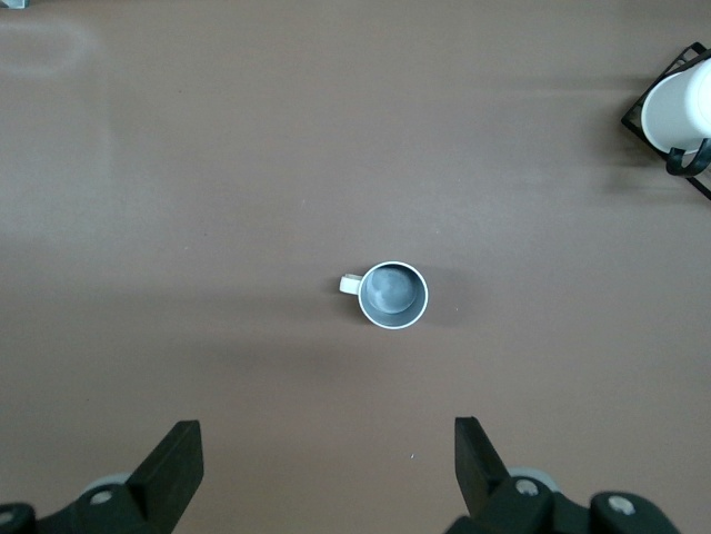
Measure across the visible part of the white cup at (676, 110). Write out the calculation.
Physical size ≈ 7.9 cm
Endpoints: (676, 73), (676, 147)
Size in the image = 147 - 73 = 74 px
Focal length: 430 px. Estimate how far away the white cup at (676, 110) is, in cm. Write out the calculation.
Depth = focal length · physical size / size in the image = 430 · 7.9 / 74 = 45.9 cm
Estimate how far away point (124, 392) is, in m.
0.647
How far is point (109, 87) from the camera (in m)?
0.625
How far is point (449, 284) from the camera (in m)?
0.604
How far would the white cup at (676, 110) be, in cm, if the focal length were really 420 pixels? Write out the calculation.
Depth = focal length · physical size / size in the image = 420 · 7.9 / 74 = 44.8 cm
